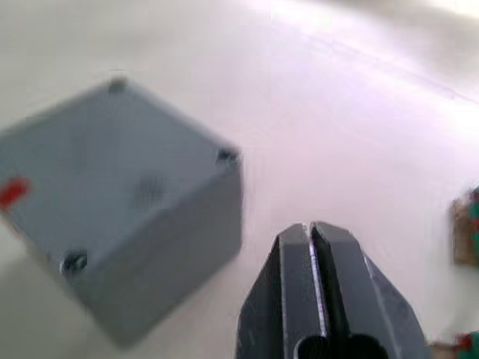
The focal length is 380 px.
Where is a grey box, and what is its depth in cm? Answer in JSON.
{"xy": [119, 190], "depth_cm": 12.1}
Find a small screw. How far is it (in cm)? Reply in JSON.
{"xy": [74, 262], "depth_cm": 10.3}
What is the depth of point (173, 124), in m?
0.144
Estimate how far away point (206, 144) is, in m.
0.136
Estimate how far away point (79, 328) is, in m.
0.149
